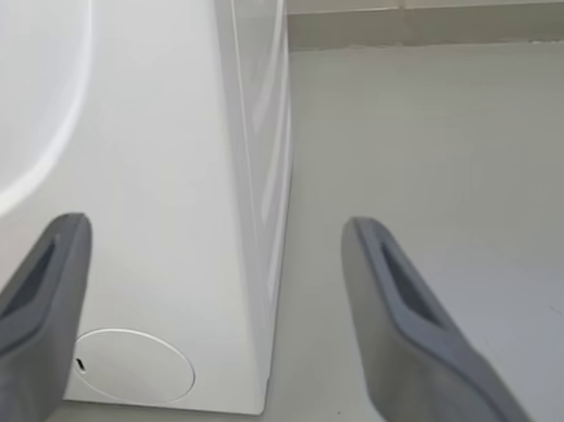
The spot at pixel (432, 109) has a depth from the camera of 95 centimeters.
The spot at pixel (236, 302) has a depth from the camera of 47 centimeters.
The spot at pixel (450, 40) has a depth from the camera of 107 centimeters.
The spot at pixel (38, 342) has a depth from the camera of 7 centimeters.
The spot at pixel (368, 114) has a depth from the camera of 95 centimeters.
